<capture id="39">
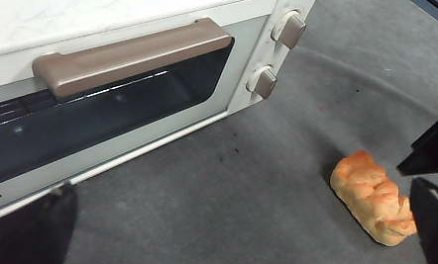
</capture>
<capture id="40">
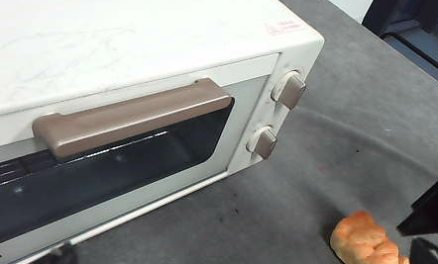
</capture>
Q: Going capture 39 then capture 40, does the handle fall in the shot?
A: Yes
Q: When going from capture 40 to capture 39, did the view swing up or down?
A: Down
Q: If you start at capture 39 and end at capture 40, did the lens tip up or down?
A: Up
